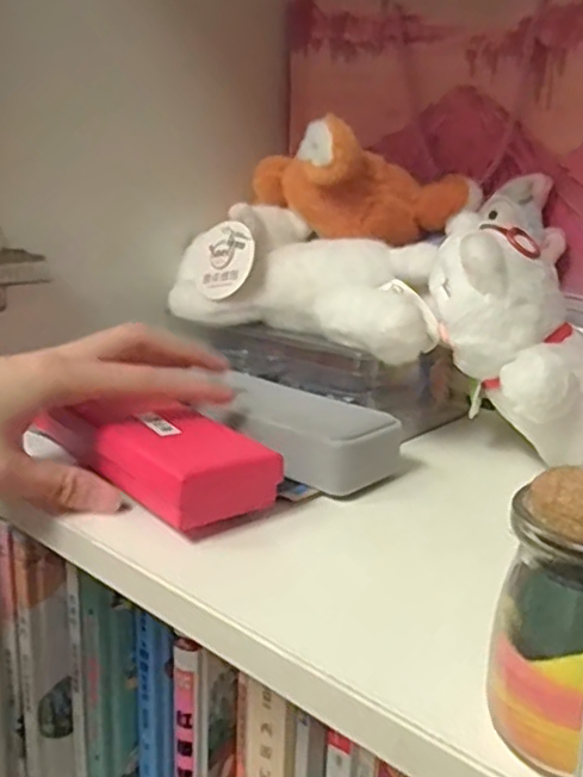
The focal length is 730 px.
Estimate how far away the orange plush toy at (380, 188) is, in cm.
46.3
